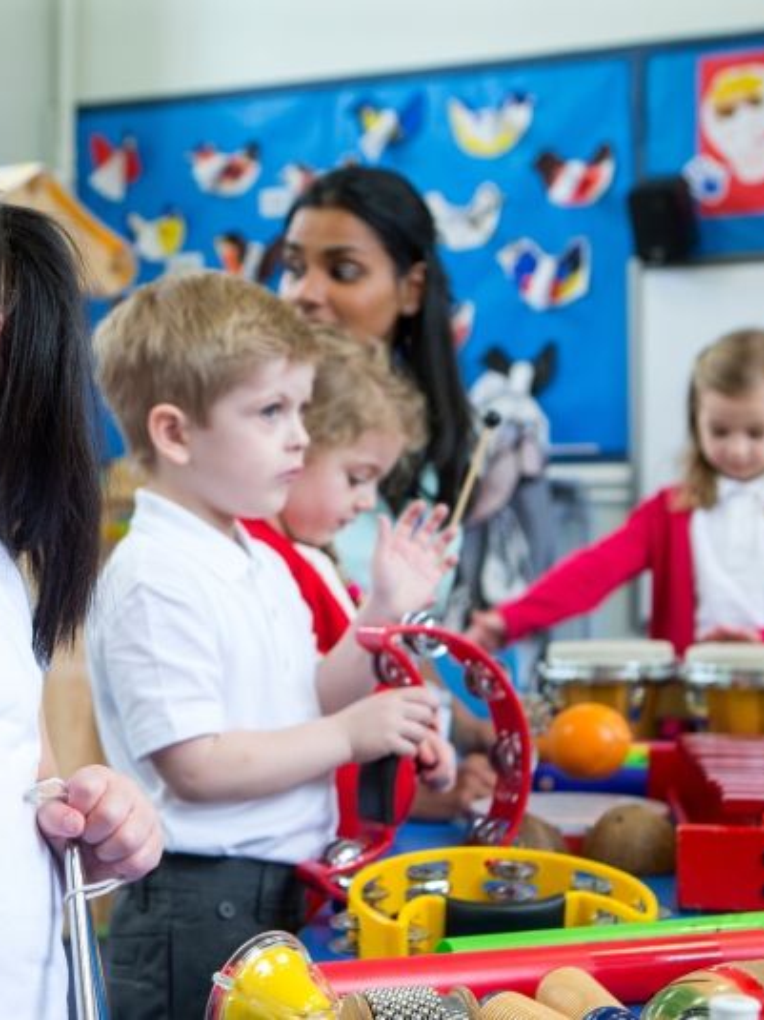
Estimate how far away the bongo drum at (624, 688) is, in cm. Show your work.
Edges: (538, 688), (681, 688)
Physical size ≈ 18.5 cm
Apparent size = 681 - 538 = 143 px
Focal length ≈ 1670 px
Depth = focal length × physical size / apparent size = 1670 × 18.5 / 143 = 216.0 cm
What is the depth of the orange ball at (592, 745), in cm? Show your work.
Edges: (540, 743), (633, 742)
Physical size ≈ 10.3 cm
Apparent size = √((633 - 540)² + (743 - 742)²) = 93 px
Depth = focal length × physical size / apparent size = 1670 × 10.3 / 93 = 185.0 cm
